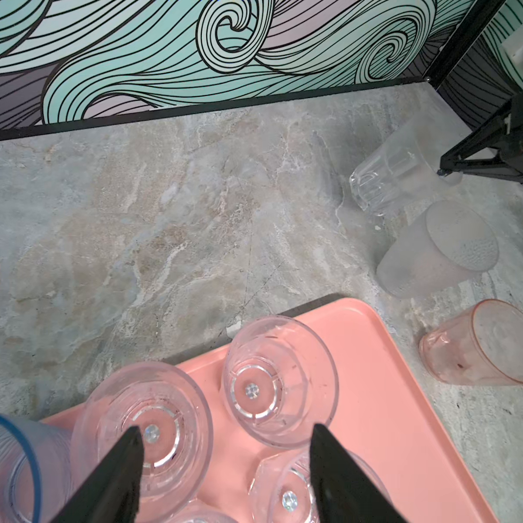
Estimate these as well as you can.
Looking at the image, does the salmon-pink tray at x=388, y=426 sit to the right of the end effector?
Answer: Yes.
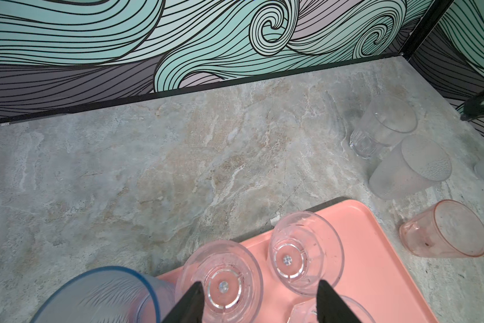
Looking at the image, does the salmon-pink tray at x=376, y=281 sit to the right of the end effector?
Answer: Yes.
